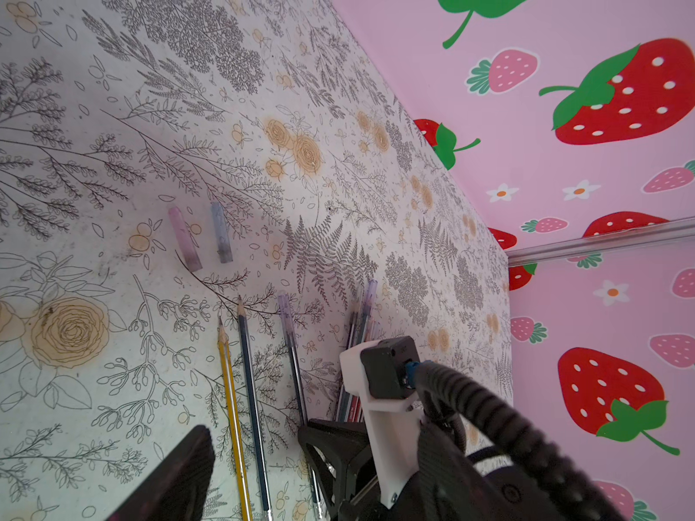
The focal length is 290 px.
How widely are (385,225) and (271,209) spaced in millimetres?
189

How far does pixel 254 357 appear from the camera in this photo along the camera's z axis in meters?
0.237

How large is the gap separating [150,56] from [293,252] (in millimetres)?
186

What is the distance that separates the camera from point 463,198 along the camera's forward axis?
0.666 meters

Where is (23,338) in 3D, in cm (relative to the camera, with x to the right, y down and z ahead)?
(-17.4, 3.9, 13.8)

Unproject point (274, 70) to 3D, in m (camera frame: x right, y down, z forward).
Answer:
(-0.079, -0.189, 0.309)

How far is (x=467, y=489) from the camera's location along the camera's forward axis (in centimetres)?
6.8

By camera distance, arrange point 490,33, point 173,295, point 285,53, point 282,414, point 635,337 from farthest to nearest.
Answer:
point 635,337 > point 490,33 > point 285,53 > point 282,414 > point 173,295

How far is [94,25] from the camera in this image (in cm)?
18.9

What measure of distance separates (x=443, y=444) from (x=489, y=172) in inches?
26.50

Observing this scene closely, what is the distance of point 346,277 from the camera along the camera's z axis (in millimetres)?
340

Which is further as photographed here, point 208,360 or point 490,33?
point 490,33

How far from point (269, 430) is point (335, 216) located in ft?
0.717

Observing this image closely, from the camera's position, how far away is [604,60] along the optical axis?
1.526 feet

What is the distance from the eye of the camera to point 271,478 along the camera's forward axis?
0.757ft

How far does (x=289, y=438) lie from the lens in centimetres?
24.9

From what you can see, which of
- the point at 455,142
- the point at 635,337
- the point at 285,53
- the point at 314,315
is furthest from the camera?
the point at 635,337

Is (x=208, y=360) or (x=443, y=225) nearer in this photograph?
(x=208, y=360)

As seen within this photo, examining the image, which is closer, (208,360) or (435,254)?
(208,360)

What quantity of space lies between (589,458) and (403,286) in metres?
0.574

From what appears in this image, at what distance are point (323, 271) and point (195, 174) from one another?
0.151 metres

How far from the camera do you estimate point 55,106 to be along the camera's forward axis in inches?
6.51

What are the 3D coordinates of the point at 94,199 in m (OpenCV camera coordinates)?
(-0.162, -0.037, 0.172)
